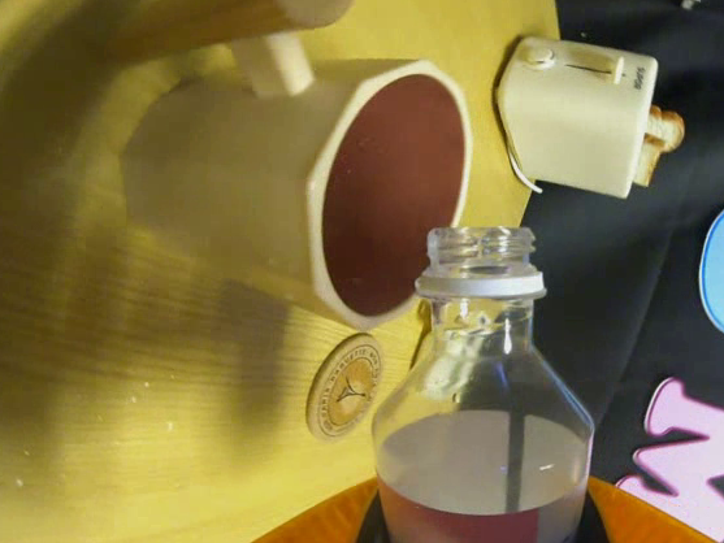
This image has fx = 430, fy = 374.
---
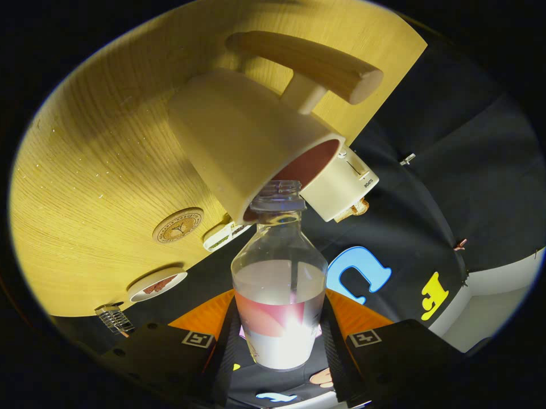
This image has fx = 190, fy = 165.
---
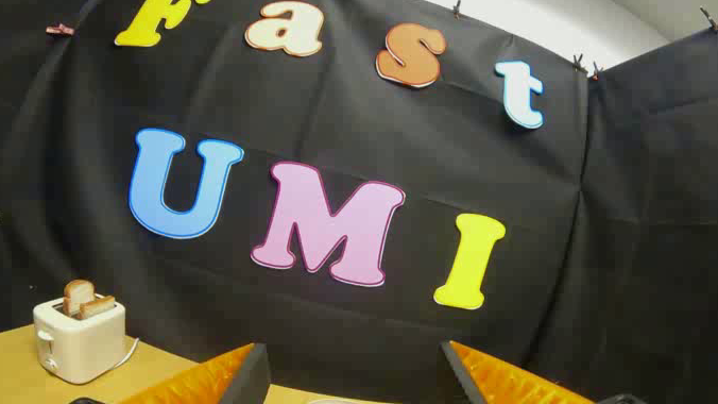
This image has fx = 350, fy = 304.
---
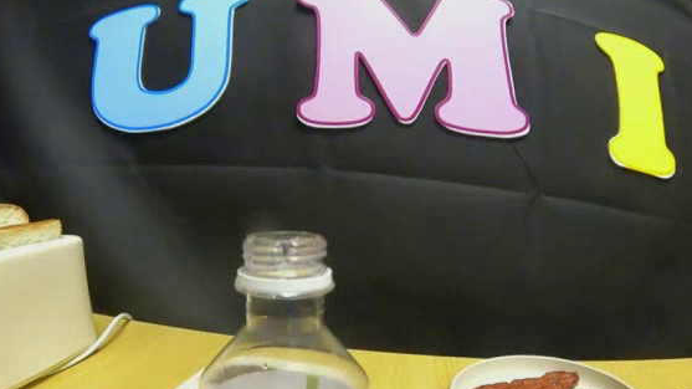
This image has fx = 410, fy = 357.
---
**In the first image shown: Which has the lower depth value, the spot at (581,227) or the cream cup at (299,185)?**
the cream cup at (299,185)

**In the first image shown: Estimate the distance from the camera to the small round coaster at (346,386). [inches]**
approximately 10.7 inches

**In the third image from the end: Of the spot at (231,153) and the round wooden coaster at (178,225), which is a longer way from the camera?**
the round wooden coaster at (178,225)

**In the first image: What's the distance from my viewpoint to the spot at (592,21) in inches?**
approximately 29.2 inches

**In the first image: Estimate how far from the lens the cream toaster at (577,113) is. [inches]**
approximately 14.1 inches

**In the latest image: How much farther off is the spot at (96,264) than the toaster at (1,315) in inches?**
approximately 13.3 inches

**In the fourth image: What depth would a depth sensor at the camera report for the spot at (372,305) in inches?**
approximately 22.3 inches

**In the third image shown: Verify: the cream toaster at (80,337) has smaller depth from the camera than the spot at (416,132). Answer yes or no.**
yes

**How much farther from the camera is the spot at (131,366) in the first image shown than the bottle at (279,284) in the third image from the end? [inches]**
2.6 inches

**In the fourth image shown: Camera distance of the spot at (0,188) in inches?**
approximately 25.6 inches

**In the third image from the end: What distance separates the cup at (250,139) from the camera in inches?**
approximately 2.8 inches

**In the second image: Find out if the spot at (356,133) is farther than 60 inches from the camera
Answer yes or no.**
no

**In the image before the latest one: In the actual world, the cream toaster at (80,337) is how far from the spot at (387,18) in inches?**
approximately 48.0 inches

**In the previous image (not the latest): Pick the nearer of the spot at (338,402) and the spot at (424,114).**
the spot at (338,402)

